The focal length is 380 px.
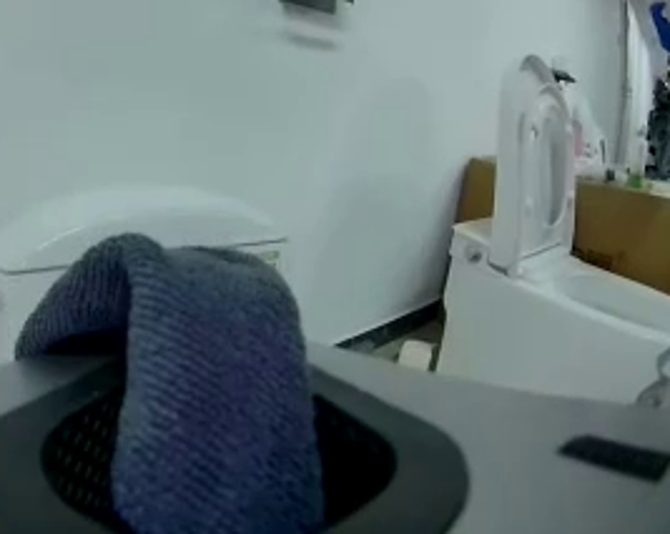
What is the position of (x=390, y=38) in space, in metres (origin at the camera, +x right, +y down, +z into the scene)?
(0.182, -0.597, 0.928)

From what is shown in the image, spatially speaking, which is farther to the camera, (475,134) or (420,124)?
(475,134)

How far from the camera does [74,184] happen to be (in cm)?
52.8

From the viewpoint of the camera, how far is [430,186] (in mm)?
1290

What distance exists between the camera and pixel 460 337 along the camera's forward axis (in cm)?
112.9

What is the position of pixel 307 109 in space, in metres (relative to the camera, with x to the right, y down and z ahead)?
(-0.050, -0.355, 0.817)

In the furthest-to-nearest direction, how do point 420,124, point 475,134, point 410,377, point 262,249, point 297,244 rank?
point 475,134 > point 420,124 > point 297,244 > point 262,249 > point 410,377

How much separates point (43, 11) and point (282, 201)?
0.635m

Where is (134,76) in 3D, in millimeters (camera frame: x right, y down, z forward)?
(-334, -320, 523)

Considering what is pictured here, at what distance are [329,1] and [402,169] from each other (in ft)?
1.785

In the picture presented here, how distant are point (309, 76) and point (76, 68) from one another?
0.513 metres

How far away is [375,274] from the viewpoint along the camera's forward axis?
1.242 m

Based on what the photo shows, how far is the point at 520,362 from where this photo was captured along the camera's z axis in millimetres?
998

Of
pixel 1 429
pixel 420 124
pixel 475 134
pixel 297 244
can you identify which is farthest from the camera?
pixel 475 134

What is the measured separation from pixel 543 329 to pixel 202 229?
2.784 feet

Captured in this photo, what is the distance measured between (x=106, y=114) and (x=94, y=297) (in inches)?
24.07

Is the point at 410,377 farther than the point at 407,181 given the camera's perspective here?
No

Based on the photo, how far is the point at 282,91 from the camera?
752 millimetres

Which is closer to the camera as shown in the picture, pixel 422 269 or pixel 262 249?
pixel 262 249

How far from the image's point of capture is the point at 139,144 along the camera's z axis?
22.89 inches

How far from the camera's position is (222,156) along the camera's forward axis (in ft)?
2.333

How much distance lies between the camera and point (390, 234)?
121.7 cm

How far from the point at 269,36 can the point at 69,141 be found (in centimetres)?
46.3
